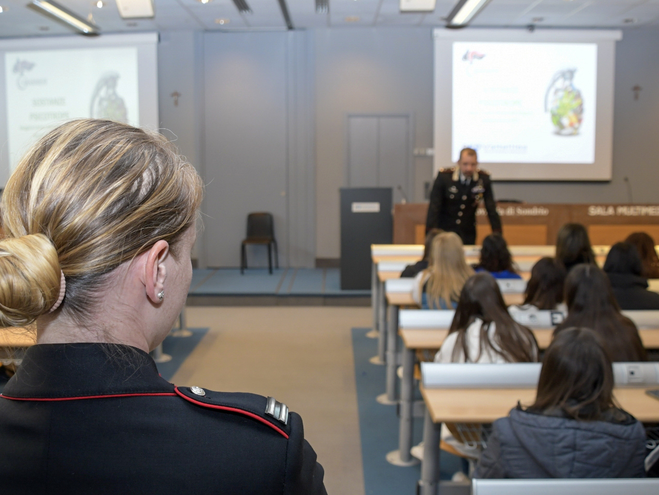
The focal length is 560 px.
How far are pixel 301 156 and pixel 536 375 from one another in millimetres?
6388

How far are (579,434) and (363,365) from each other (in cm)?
284

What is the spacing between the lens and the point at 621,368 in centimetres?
193

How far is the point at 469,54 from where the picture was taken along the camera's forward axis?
25.3ft

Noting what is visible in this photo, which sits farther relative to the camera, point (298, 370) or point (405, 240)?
point (405, 240)

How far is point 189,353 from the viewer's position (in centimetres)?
451

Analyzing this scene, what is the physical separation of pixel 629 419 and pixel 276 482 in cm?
132

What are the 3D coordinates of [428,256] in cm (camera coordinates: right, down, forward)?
(64, 6, 367)

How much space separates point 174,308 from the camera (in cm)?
62

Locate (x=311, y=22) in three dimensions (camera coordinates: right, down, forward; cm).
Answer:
(-24, -296, 742)

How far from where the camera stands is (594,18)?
737cm

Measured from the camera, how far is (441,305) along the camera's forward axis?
3028 mm

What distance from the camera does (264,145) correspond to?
7964 mm

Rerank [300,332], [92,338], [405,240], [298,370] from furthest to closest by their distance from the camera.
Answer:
[405,240] > [300,332] > [298,370] > [92,338]

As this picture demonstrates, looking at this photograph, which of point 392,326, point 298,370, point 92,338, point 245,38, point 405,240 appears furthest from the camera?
point 245,38

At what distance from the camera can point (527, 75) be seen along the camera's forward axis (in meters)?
7.76

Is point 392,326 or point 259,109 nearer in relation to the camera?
point 392,326

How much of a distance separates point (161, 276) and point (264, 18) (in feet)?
24.1

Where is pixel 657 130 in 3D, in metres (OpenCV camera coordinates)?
(4.63, -1.65, 8.10)

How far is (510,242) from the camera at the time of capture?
6.83 metres

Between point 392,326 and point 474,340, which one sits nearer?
point 474,340

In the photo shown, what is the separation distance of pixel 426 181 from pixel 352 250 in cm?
207

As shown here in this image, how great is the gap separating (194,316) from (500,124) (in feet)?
16.0
